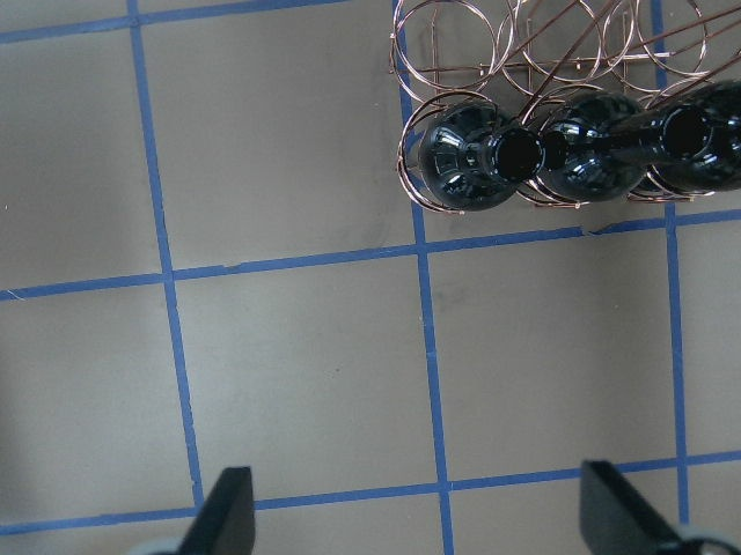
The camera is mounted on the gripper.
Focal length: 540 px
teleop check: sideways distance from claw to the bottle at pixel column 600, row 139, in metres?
0.123 metres right
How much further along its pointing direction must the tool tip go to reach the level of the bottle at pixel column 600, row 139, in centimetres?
17.5 centimetres
